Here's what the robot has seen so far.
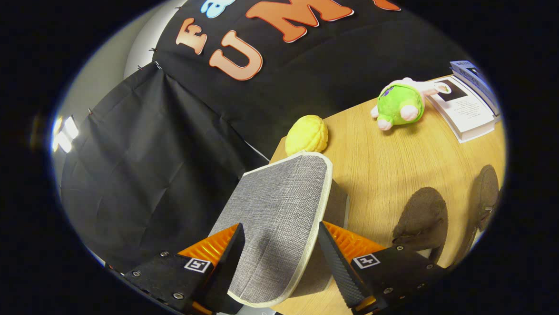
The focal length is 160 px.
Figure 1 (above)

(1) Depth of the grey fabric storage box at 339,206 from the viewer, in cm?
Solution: 26.3 cm.
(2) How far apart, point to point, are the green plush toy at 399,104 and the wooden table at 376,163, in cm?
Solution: 17.2 cm.
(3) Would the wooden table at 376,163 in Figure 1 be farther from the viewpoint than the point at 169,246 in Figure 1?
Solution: No.
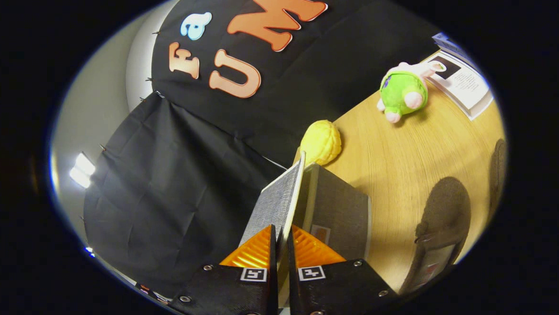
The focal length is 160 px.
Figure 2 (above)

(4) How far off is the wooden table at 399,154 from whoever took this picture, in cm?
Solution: 27.4 cm.
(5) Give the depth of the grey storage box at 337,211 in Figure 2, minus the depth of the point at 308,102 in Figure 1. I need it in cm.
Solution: -50.3 cm.
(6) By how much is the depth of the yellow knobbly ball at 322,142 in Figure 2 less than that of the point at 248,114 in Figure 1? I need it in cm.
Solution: 46.1 cm.
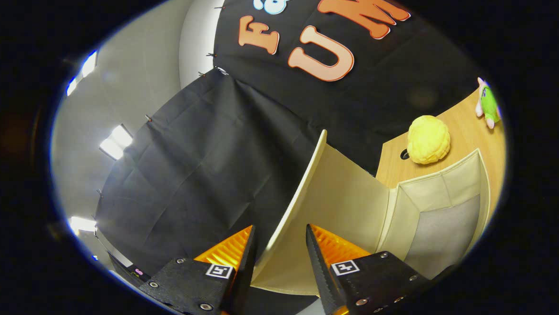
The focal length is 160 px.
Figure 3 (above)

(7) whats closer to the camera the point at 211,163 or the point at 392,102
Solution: The point at 392,102.
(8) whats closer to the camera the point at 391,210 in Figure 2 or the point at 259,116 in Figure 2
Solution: The point at 391,210 in Figure 2.
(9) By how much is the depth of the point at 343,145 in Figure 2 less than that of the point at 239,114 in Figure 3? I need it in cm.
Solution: 40.5 cm.
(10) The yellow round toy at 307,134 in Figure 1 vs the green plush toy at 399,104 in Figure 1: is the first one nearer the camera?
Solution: No.
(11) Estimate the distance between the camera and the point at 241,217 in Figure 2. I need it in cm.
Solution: 83.9 cm.
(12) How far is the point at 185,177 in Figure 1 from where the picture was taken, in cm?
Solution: 77.6 cm.
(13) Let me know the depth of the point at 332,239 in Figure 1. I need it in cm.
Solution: 10.5 cm.
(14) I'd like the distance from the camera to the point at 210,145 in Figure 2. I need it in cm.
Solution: 94.7 cm.
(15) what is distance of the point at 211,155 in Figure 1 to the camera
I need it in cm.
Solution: 89.1 cm.
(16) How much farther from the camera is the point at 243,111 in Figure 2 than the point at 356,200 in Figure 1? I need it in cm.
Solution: 58.1 cm.
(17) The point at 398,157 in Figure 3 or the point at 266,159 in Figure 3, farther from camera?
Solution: The point at 266,159 in Figure 3.
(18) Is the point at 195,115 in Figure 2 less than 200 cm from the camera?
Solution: Yes.
